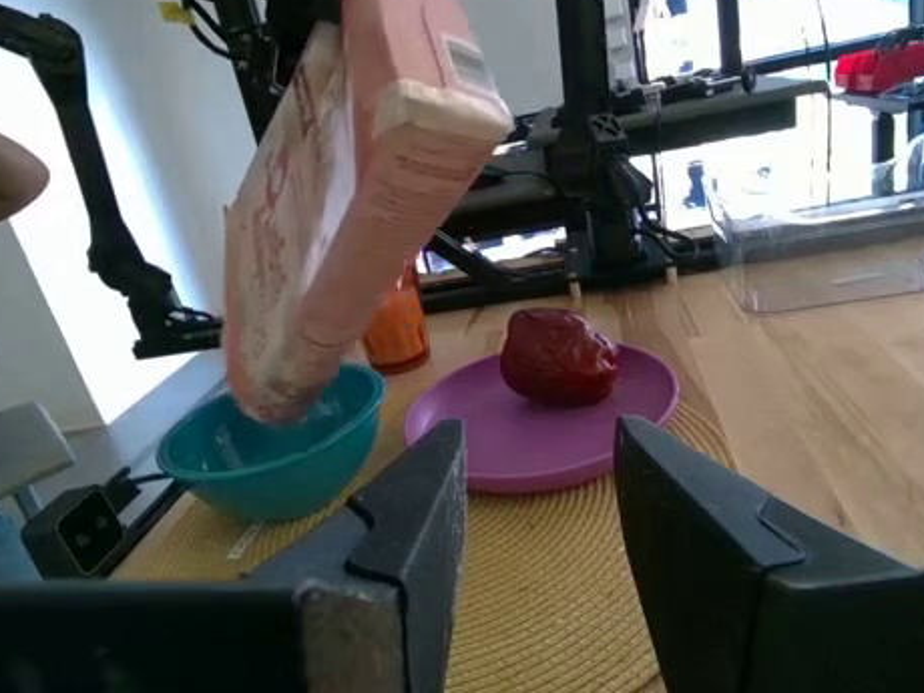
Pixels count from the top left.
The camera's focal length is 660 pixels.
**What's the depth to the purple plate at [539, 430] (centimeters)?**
46.8

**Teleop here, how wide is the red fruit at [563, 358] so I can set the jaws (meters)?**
0.083

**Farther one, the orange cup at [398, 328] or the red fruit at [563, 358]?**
orange cup

